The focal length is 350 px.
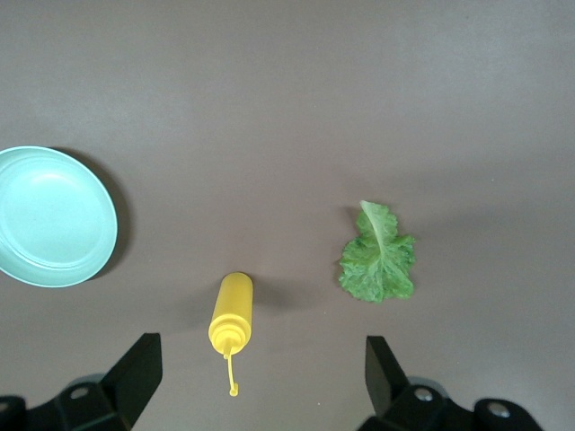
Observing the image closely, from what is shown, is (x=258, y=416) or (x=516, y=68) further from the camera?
(x=258, y=416)

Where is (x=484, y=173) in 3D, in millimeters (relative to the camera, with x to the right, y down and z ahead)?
(278, -62, 493)

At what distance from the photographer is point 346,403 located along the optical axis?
58.6cm

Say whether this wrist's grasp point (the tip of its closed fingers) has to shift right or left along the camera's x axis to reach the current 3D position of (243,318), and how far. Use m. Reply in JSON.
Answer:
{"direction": "left", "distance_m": 0.042}

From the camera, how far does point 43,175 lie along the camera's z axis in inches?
18.52

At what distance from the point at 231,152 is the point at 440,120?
289 millimetres

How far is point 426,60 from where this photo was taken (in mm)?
453

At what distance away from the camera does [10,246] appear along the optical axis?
1.610ft

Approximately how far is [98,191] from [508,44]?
581 millimetres

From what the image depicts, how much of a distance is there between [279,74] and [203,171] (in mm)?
166

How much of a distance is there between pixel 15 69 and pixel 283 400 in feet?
2.038

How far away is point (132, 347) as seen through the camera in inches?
5.27

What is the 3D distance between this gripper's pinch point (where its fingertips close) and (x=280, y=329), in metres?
0.401

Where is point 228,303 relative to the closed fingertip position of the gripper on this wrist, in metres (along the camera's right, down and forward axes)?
(-0.064, 0.045, 0.259)

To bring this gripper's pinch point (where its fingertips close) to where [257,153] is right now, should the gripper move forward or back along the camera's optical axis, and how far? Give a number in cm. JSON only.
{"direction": "forward", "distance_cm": 31.3}

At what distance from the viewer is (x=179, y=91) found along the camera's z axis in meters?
0.455

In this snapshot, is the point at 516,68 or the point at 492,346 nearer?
the point at 516,68

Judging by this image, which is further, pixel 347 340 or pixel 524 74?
pixel 347 340

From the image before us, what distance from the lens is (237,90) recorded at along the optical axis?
45.6cm

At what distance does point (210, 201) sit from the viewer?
492mm

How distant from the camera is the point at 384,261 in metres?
0.499

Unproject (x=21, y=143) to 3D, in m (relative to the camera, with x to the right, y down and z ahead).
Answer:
(-0.365, -0.100, 0.467)

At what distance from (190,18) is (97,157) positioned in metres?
0.222

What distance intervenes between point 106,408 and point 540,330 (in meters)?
0.661

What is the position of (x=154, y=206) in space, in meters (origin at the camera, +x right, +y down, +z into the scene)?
(-0.192, -0.016, 0.492)
